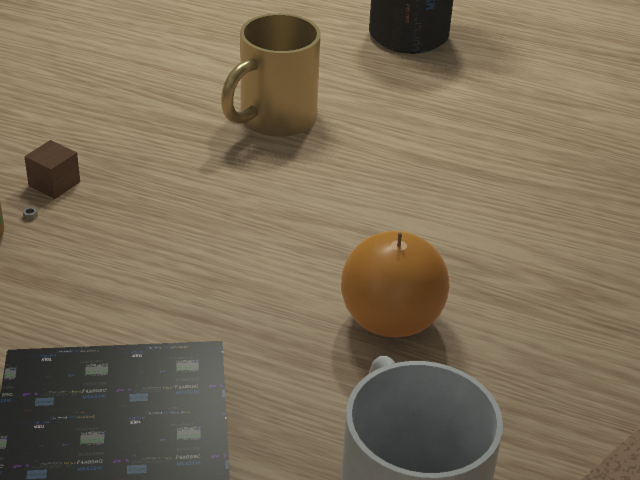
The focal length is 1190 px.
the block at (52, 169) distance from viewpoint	35.9in
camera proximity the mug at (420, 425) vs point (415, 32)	the mug at (420, 425)
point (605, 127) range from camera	40.9in
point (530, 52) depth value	44.7in
